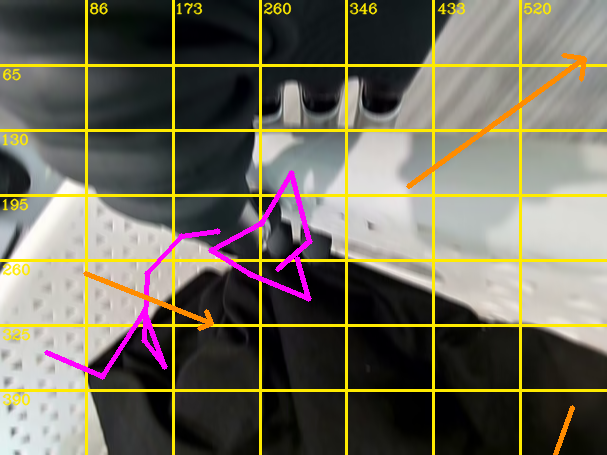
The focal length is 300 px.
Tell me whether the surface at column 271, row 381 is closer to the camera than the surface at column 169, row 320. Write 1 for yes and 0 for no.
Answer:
1
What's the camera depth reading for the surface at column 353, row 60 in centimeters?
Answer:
6.7
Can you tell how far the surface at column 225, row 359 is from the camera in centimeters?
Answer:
15.6
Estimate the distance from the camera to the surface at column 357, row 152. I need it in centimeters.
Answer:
8.5
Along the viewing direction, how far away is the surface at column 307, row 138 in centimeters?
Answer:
9.6
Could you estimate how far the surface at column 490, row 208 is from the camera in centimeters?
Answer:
6.4
